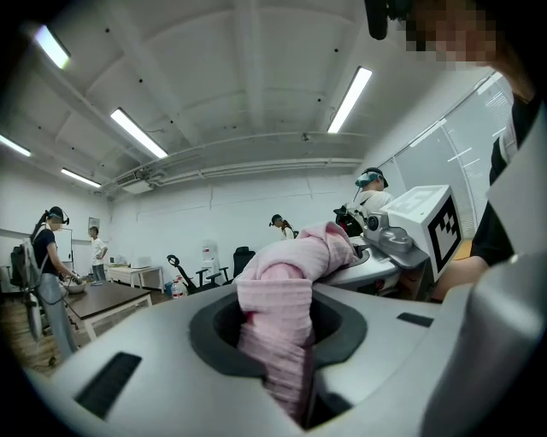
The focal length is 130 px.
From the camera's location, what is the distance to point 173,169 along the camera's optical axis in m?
2.708

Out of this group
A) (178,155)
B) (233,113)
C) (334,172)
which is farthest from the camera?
(334,172)

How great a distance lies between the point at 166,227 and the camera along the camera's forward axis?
2.698 meters

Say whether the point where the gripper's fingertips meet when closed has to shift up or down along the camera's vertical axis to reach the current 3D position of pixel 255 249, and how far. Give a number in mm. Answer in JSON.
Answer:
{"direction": "down", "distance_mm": 625}

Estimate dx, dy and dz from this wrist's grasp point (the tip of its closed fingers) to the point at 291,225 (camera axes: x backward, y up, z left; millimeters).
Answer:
(-2681, -120, -410)

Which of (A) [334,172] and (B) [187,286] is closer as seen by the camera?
(B) [187,286]

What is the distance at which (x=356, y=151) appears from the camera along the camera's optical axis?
278.7 centimetres

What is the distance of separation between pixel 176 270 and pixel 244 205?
229.1cm

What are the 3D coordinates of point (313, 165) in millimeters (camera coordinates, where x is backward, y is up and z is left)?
(-2635, 1155, -884)

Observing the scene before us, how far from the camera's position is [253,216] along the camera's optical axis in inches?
110.44

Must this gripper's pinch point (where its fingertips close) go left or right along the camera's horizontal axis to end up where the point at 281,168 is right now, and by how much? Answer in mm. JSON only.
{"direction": "right", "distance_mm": 183}

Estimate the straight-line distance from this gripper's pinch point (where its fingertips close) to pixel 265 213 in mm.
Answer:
2720

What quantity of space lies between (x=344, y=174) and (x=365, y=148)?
85.8 cm

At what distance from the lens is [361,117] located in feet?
6.929

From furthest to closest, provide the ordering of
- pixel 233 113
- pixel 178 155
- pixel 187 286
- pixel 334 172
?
pixel 334 172 > pixel 178 155 > pixel 233 113 > pixel 187 286

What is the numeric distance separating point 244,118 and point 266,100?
0.601 metres

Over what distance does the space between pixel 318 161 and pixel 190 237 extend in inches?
131.37

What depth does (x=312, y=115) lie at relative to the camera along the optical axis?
2.354 meters

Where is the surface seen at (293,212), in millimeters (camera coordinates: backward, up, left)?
(-2843, 110, -464)

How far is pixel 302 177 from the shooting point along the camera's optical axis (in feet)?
9.836

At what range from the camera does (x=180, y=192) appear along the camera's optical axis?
2867 mm

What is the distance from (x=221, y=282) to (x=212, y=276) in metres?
0.937

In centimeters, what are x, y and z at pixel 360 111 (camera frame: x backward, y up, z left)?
(-198.2, 230.0, -188.3)

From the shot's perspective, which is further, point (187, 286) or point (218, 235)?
point (218, 235)

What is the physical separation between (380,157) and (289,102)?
220.2 centimetres

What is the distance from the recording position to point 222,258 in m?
2.636
